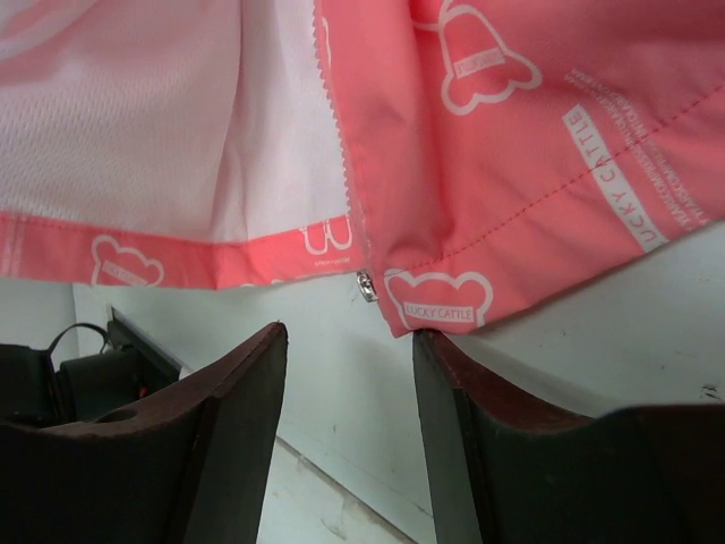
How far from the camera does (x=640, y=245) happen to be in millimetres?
103

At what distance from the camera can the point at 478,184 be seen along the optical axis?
0.416 feet

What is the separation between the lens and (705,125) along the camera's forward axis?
91 mm

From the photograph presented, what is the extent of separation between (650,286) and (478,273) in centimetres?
4.2

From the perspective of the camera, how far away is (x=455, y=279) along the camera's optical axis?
0.434ft

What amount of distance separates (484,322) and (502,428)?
2.67 inches

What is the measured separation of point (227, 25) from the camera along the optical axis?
192 millimetres

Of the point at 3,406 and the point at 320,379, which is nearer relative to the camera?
the point at 320,379

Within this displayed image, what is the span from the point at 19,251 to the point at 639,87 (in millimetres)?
204

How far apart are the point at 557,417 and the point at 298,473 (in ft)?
0.647

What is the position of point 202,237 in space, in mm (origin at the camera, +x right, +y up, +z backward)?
(-81, 19, -224)

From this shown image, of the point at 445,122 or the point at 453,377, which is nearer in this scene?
the point at 453,377

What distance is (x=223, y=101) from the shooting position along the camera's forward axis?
0.669ft

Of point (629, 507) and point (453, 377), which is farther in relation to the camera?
point (453, 377)

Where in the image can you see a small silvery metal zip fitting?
[364, 283]

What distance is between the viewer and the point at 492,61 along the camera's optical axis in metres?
0.114

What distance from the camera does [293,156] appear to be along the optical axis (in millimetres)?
205

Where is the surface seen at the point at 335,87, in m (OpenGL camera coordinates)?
(-0.008, 0.054, -0.129)
